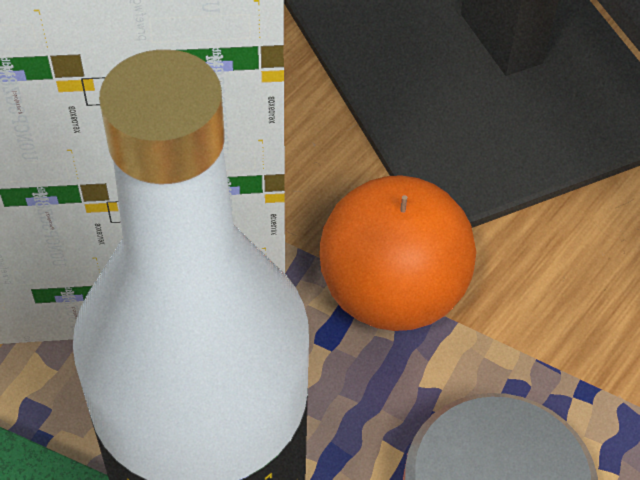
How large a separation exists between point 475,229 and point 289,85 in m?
0.14

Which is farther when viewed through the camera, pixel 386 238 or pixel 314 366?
pixel 314 366

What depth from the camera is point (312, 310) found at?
617 millimetres

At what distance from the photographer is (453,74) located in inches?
27.53

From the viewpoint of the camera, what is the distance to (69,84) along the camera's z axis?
45.4 cm

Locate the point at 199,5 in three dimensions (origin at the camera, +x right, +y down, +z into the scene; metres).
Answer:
(-0.042, -0.082, 0.426)

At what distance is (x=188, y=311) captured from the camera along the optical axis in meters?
0.35

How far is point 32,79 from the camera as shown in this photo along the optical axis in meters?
0.45

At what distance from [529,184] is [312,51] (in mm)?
158

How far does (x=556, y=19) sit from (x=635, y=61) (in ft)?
0.18

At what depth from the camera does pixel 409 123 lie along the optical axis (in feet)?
2.22

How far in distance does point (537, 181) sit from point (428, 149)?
0.06m

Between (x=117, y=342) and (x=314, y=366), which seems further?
(x=314, y=366)

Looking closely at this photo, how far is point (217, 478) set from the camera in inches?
15.58

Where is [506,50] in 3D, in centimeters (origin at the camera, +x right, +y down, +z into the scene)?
(10.6, -10.7, 68.7)

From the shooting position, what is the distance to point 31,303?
57.3 cm
